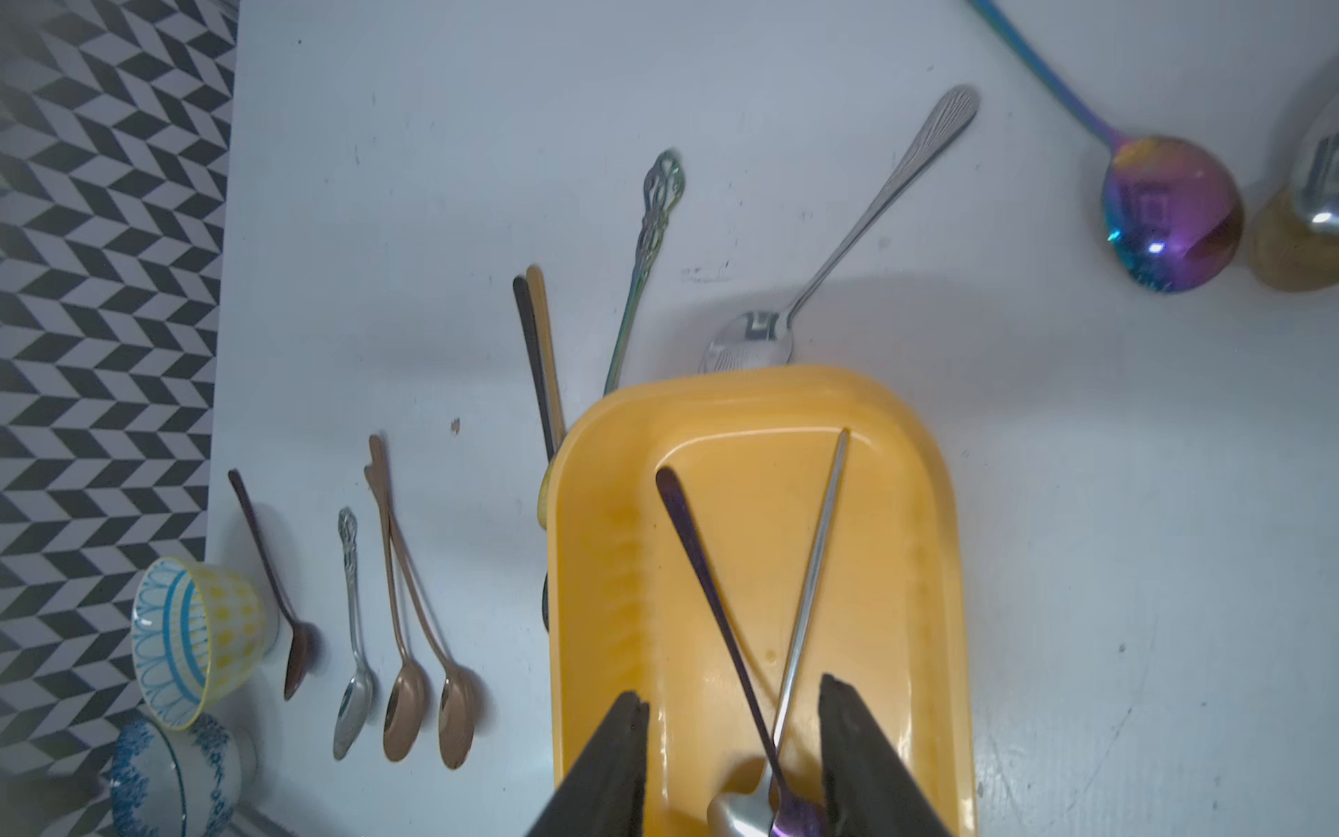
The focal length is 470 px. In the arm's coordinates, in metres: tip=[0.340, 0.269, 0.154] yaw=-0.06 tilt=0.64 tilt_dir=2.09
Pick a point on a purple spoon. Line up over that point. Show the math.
Purple spoon: at (707, 573)
Spot straight below the gripper: (704, 705)
Gap right in the image ≈ -0.053 m
Gap up in the image ≈ -0.006 m (as if seen from straight overhead; perspective puts the point's pixel above the landing spot)
Image right, in the arm's axes = (cos(yaw), sin(yaw)) = (cos(-0.06), sin(-0.06)) = (0.998, -0.060)
Image up, in the arm's axes = (-sin(yaw), cos(yaw)) = (0.060, 0.998)
Move = gap right * image right + gap up * image up = -0.053 * (0.998, -0.060) + (-0.006) * (0.060, 0.998) = (-0.053, -0.003) m
New position = tip + move = (0.340, 0.269) + (-0.053, -0.003) = (0.287, 0.266) m
Distance to move = sqrt((-0.053)^2 + (-0.003)^2) = 0.053 m
Lined up to begin with (within 0.02 m)? 0.053 >= 0.02, so no
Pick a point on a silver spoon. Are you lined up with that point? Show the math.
Silver spoon: at (814, 565)
Spot straight below the gripper: (704, 705)
Gap right in the image ≈ 0.001 m
Gap up in the image ≈ 0.002 m
Image right, in the arm's axes = (cos(yaw), sin(yaw)) = (cos(-0.06), sin(-0.06)) = (0.998, -0.060)
Image up, in the arm's axes = (-sin(yaw), cos(yaw)) = (0.060, 0.998)
Move = gap right * image right + gap up * image up = 0.001 * (0.998, -0.060) + 0.002 * (0.060, 0.998) = (0.001, 0.002) m
New position = tip + move = (0.340, 0.269) + (0.001, 0.002) = (0.341, 0.271) m
Distance to move = sqrt(0.001^2 + 0.002^2) = 0.002 m
Lined up (within 0.02 m)? 0.002 < 0.02, so yes
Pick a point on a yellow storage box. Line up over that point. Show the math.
Yellow storage box: at (602, 550)
Spot straight below the gripper: (704, 705)
Gap right in the image ≈ -0.097 m
Gap up in the image ≈ 0.006 m
Image right, in the arm's axes = (cos(yaw), sin(yaw)) = (cos(-0.06), sin(-0.06)) = (0.998, -0.060)
Image up, in the arm's axes = (-sin(yaw), cos(yaw)) = (0.060, 0.998)
Move = gap right * image right + gap up * image up = -0.097 * (0.998, -0.060) + 0.006 * (0.060, 0.998) = (-0.096, 0.012) m
New position = tip + move = (0.340, 0.269) + (-0.096, 0.012) = (0.244, 0.281) m
Distance to move = sqrt((-0.096)^2 + 0.012^2) = 0.097 m
Lined up to begin with (within 0.02 m)? 0.097 >= 0.02, so no
